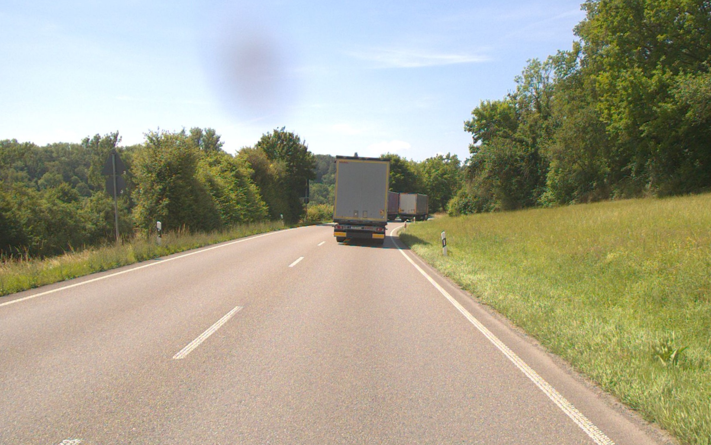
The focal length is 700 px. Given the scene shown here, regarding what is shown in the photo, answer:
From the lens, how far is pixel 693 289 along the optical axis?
11.1m

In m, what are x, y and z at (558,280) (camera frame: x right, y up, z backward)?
(4.38, -1.18, -14.97)

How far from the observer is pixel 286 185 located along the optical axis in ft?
215

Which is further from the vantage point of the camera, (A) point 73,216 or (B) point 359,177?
(A) point 73,216

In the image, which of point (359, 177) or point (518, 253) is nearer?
point (518, 253)

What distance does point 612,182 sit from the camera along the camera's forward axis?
5693cm

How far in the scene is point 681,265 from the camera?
1249 cm

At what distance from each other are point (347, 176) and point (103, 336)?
23793mm

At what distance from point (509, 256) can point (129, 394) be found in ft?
58.6

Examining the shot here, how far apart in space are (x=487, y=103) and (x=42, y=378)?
75.5 meters

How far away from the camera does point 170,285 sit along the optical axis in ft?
46.0

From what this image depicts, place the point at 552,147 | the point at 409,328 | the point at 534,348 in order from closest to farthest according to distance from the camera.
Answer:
the point at 534,348 < the point at 409,328 < the point at 552,147

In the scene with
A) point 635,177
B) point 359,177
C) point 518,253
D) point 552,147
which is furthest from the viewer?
point 552,147

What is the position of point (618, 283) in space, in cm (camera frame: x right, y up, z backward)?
(482, -107, -1270)

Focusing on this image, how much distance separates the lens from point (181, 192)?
33.5 meters

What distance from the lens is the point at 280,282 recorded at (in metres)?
15.0

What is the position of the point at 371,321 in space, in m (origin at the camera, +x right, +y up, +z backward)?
(0.23, -1.33, -9.90)

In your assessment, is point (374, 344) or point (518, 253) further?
point (518, 253)

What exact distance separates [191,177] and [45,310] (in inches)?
1026

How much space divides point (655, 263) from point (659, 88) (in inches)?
1239

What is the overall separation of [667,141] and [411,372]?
43.0 metres

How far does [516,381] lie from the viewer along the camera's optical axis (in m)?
6.54

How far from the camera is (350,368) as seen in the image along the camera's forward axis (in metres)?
6.89
